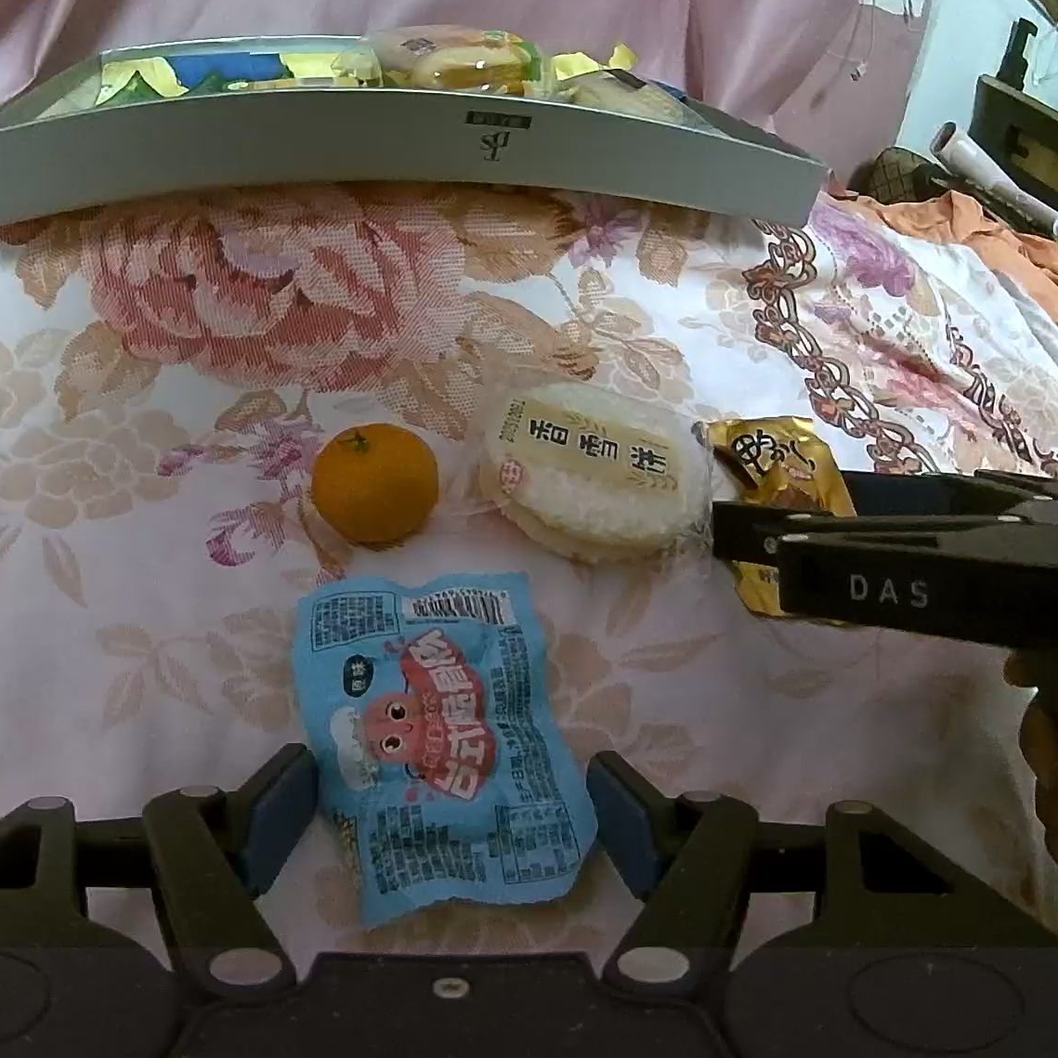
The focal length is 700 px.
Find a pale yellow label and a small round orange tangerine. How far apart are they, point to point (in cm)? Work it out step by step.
Pale yellow label: at (598, 442), depth ≈ 20.9 cm
Small round orange tangerine: at (374, 482), depth ≈ 18.7 cm
Offset in the image plane ≈ 6.9 cm
Depth offset = 20.9 − 18.7 = 2.2 cm
Distance = √(offset in the image plane² + depth offset²) = √(6.9² + 2.2²) = 7.2 cm
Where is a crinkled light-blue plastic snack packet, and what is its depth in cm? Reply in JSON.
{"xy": [444, 745], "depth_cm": 15.4}
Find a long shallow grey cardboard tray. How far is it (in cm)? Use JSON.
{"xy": [351, 160], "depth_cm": 20.0}
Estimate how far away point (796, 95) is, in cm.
61.4
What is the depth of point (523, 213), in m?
0.25
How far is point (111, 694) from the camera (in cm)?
15.3
